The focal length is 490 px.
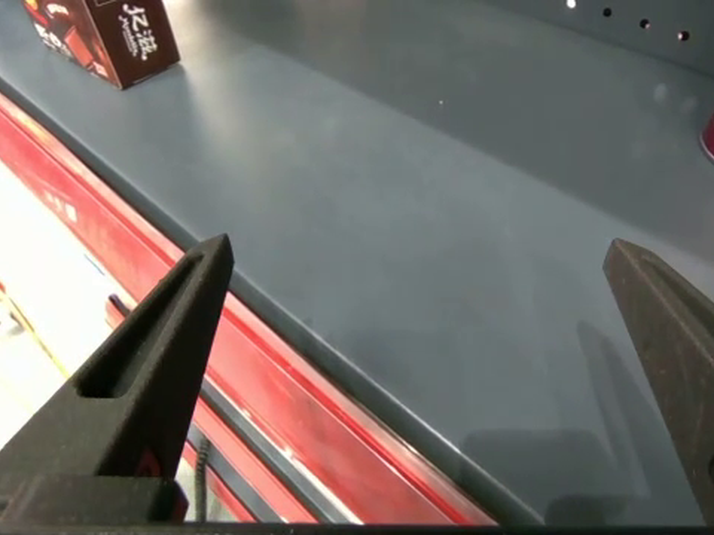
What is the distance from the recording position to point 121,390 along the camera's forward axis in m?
0.081

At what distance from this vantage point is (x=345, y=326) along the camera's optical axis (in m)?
0.199

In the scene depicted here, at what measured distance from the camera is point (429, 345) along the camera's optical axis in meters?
0.191

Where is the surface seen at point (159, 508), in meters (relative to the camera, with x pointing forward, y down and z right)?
(0.062, 0.030, -0.025)

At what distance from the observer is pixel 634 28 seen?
1.075 feet

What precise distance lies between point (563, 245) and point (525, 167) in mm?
55

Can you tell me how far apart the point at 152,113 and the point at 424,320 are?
0.213 metres

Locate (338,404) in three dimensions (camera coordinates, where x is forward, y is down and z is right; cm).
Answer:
(17.9, 5.1, -0.7)

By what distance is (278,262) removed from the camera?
22.2 cm

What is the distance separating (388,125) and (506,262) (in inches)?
4.42

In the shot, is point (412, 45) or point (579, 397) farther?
point (412, 45)

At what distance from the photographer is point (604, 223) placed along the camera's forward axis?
223mm

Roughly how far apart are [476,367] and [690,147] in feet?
0.606

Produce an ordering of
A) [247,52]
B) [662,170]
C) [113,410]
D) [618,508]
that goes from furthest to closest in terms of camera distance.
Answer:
[247,52] > [662,170] > [618,508] > [113,410]

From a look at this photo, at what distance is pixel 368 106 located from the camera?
28.9 centimetres

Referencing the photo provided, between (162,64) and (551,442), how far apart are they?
0.314m

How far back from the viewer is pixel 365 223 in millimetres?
233

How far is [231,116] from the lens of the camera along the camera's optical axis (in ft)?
0.952

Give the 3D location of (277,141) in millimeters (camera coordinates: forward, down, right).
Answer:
(274, -71, -44)

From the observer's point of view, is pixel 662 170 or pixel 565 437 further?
pixel 662 170

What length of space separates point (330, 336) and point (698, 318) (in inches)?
5.27

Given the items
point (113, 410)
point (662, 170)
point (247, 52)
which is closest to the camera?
point (113, 410)

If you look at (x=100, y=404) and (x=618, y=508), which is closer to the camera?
(x=100, y=404)
